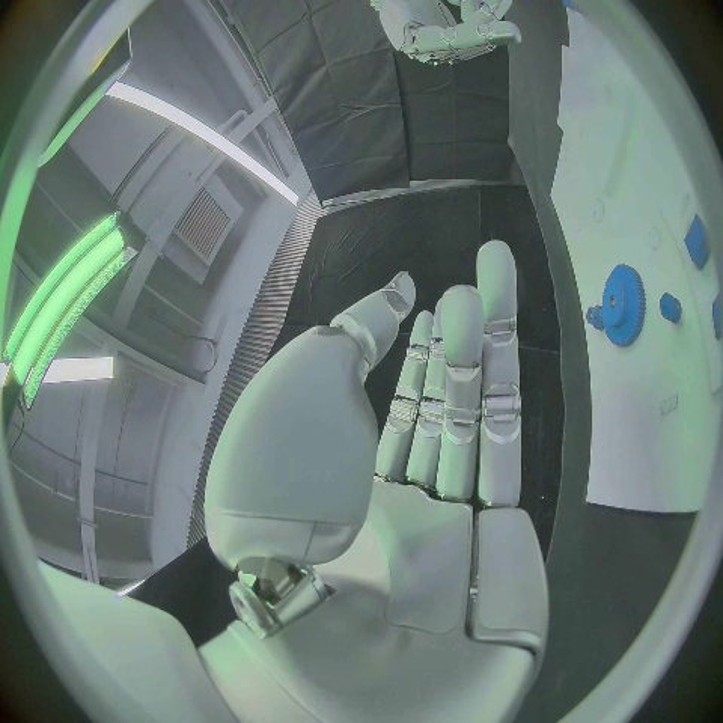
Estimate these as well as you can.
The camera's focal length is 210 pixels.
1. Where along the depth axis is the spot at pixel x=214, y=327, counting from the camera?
58.3 inches
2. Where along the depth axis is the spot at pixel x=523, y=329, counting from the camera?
25.2 inches
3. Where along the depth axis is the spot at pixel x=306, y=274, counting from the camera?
43.1 inches
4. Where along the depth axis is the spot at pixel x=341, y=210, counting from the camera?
46.7 inches
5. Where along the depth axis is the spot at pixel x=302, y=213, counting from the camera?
56.3 inches
